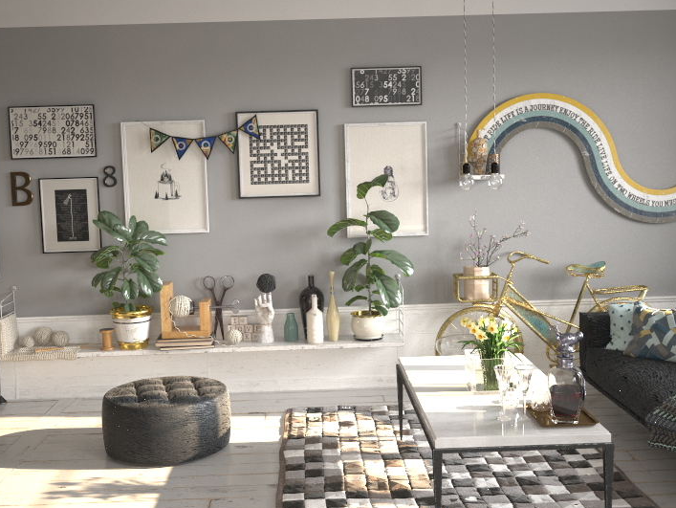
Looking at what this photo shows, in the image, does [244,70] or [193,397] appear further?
[244,70]

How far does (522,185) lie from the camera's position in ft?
19.8

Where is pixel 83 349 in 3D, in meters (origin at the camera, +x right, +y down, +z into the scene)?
(-1.76, 0.66, 5.83)

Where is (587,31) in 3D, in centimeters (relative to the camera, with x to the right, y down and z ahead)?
(175, -156, 594)

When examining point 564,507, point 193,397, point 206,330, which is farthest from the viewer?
point 206,330

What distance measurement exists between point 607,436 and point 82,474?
273 cm

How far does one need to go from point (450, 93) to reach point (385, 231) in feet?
3.73

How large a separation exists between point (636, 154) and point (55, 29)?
417 centimetres

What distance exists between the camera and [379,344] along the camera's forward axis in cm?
582

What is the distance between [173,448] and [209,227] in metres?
1.88

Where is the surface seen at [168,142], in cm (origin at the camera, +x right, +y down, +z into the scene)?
(-119, -78, 590)

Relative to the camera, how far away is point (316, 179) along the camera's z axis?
5.96 m

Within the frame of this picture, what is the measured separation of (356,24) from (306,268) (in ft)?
5.73

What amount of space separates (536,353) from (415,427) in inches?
57.7

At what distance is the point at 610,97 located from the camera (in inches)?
236

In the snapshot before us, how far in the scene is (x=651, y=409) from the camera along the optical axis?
4376 mm

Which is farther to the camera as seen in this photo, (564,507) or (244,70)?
(244,70)

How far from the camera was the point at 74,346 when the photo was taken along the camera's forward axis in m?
5.83

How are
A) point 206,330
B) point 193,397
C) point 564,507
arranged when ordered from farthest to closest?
point 206,330
point 193,397
point 564,507

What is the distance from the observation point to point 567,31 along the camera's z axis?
593 cm

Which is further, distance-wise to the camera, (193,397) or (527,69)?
(527,69)

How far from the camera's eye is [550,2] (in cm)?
591

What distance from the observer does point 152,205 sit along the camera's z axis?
19.5ft
